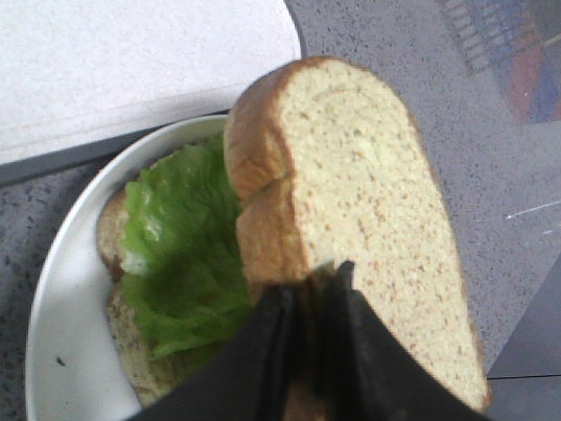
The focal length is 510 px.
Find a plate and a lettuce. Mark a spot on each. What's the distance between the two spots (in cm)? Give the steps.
Plate: pixel (79, 394), depth ≈ 15.7 cm
Lettuce: pixel (184, 283), depth ≈ 16.5 cm
Offset across the image ≈ 4.4 cm
Depth offset = 16.5 - 15.7 = 0.8 cm
Straight-line distance = √(offset across the image² + depth offset²) = √(4.4² + 0.8²) = 4.5 cm
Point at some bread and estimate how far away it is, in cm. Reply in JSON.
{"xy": [332, 179], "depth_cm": 14.2}
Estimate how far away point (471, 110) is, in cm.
42.1
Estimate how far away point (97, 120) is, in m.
0.182
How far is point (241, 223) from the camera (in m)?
0.132
